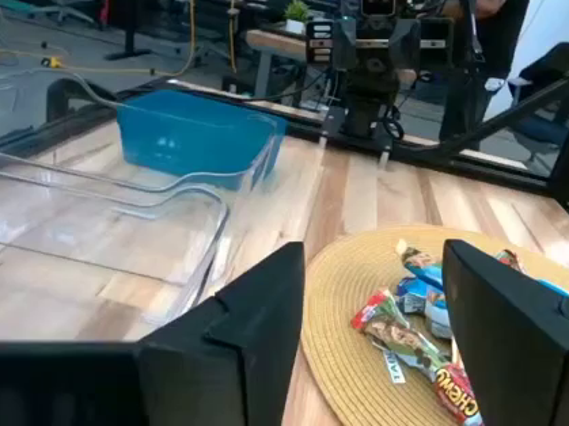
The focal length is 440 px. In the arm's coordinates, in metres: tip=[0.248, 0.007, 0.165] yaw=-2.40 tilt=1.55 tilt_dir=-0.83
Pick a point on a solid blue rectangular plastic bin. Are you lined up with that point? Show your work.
Solid blue rectangular plastic bin: pixel (190, 134)
Going straight down, the gripper lands: below the image
Gap right in the image: about -0.157 m
Gap up in the image: about 0.384 m
Image right, in the arm's axes = (cos(yaw), sin(yaw)) = (cos(-2.40), sin(-2.40)) = (-0.737, -0.675)
Image up, in the arm's axes = (-sin(yaw), cos(yaw)) = (0.675, -0.737)
Move = gap right * image right + gap up * image up = -0.157 * (-0.737, -0.675) + 0.384 * (0.675, -0.737) = (0.375, -0.177) m
Goal = tip + move = (0.248, 0.007) + (0.375, -0.177) = (0.623, -0.170) m
Length of the move = sqrt(0.375^2 + (-0.177)^2) = 0.415 m
Lined up (within 0.02 m)? 0.415 >= 0.02, so no
